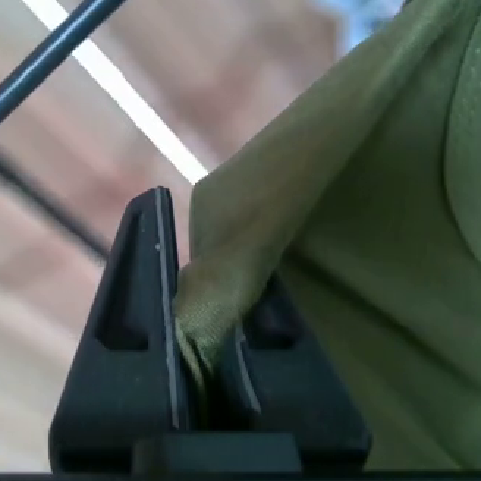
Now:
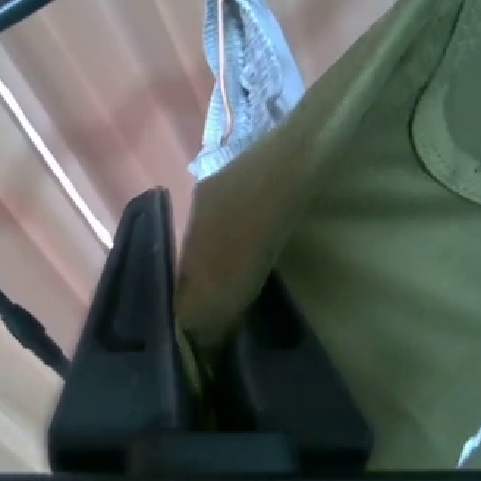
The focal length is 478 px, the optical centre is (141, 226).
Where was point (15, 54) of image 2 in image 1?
[111, 36]
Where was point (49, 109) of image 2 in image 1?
[151, 85]
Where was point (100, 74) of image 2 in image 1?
[198, 37]
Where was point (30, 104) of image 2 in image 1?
[132, 84]
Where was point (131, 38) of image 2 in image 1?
out of view
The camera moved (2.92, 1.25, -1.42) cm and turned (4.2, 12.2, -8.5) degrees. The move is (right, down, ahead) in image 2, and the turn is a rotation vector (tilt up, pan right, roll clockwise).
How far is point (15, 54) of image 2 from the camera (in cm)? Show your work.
In image 1: (111, 36)
Lens distortion: small
With the camera's turn undone = (111, 36) rotated by (-4.2, -12.2, 8.5) degrees = (35, 61)
Disparity in x = 35 - 15 = 20 px
Pixels from centre = 35 - 141 = -106 px
Depth = (focal length × move right - pixels from centre × move ahead) / disparity = (478 × 2.92 - (-106) × (-1.42)) / 20 = (1395.76 - 150.52) / 20 = 1245.24 / 20 = 62.3 cm
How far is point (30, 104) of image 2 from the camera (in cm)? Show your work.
In image 1: (132, 84)
Lens distortion: small
With the camera's turn undone = (132, 84) rotated by (-4.2, -12.2, 8.5) degrees = (49, 111)
Disparity in x = 49 - 30 = 19 px
Pixels from centre = 49 - 141 = -92 px
Depth = (focal length × move right - pixels from centre × move ahead) / disparity = (478 × 2.92 - (-92) × (-1.42)) / 19 = (1395.76 - 130.64) / 19 = 1265.12 / 19 = 66.6 cm
